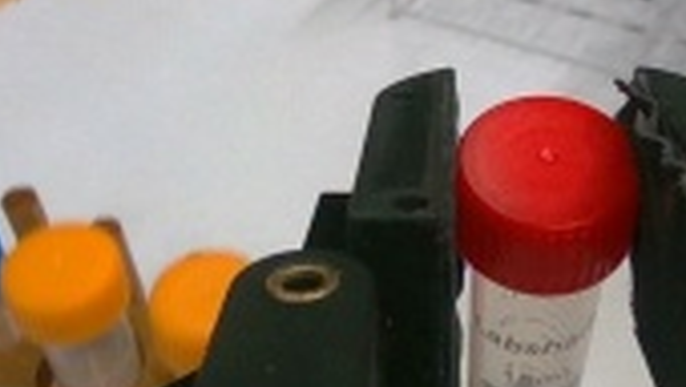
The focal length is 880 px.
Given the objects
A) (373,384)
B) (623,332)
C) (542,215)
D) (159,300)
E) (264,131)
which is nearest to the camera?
(373,384)

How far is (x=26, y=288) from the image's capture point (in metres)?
0.166

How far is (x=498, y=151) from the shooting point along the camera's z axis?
0.291 ft

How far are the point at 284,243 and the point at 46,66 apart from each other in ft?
0.512

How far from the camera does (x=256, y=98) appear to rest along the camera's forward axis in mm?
384

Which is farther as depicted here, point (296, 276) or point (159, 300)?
point (159, 300)

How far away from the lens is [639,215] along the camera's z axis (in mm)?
88

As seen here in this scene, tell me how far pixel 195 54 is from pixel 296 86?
53mm

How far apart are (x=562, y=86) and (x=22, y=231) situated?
0.740ft

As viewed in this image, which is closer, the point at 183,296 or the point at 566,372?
the point at 566,372

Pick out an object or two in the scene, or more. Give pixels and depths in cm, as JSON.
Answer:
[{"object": "red-capped tube", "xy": [538, 332], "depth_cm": 9.6}]

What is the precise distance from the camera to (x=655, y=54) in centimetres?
35.7

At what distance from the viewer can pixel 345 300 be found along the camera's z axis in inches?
2.75

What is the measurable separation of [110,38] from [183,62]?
4.1cm

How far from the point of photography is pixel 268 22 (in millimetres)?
420

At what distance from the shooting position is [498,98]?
373mm

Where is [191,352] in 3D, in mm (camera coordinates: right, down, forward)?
(-25, 27, 159)

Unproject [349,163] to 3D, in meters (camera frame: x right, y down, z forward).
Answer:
(0.003, -0.013, 0.354)
